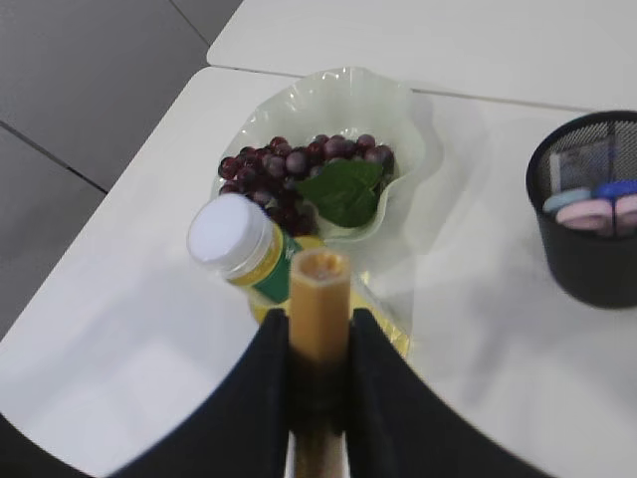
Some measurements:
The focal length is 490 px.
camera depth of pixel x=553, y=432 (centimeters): 30.9
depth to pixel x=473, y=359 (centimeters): 35.4
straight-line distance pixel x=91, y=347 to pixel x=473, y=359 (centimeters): 42.5
